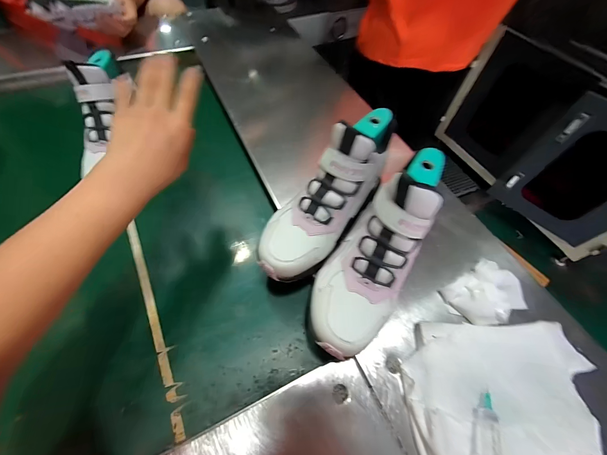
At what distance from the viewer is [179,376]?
1.047ft

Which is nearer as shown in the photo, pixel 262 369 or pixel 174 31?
pixel 262 369

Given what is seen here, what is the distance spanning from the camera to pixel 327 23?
1030 mm

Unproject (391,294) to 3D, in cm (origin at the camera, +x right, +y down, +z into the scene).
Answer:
(9.8, 7.5, 28.8)

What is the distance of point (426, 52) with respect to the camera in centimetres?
64.1

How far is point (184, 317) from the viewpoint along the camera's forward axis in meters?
0.352

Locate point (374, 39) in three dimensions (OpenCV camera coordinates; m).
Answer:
(0.184, -0.490, 0.676)

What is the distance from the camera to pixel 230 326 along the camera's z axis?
1.145 feet

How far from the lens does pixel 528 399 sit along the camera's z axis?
28.1cm

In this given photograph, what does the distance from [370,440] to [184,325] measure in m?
0.259

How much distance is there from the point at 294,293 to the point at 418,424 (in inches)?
8.06

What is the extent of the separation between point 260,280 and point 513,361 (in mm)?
328

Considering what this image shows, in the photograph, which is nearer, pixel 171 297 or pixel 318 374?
pixel 318 374

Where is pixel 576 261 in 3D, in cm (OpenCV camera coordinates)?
(126.4, 15.6, 120.0)

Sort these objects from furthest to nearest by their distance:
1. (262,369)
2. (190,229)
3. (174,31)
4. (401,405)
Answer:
1. (174,31)
2. (190,229)
3. (262,369)
4. (401,405)

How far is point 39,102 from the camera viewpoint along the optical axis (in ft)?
1.904

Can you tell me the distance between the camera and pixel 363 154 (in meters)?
0.296

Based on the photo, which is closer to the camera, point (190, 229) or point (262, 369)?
point (262, 369)

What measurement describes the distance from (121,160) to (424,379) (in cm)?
39.7

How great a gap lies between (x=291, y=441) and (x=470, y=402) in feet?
0.651

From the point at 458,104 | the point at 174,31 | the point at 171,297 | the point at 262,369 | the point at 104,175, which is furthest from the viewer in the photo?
the point at 458,104

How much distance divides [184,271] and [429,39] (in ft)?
2.442

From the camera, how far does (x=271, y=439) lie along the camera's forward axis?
0.280 m
